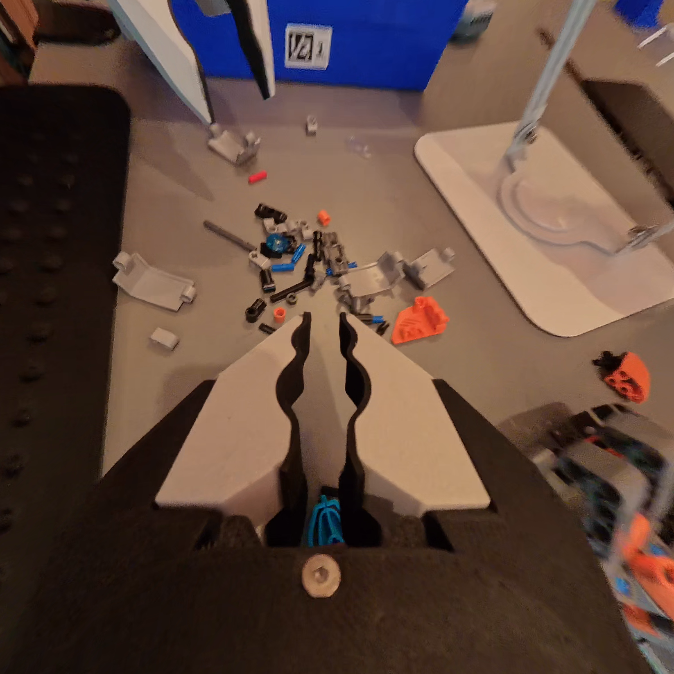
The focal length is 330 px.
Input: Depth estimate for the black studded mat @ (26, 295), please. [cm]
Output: 17.2 centimetres or so.
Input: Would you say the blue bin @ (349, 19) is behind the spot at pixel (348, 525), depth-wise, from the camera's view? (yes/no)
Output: Yes.
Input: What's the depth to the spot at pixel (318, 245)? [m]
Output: It's 0.242 metres away.
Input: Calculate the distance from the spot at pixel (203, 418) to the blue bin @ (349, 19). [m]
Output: Roughly 0.363 metres in a straight line.
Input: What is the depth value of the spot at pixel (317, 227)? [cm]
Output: Its depth is about 25.8 centimetres.
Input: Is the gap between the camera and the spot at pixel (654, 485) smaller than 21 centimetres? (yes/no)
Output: Yes.
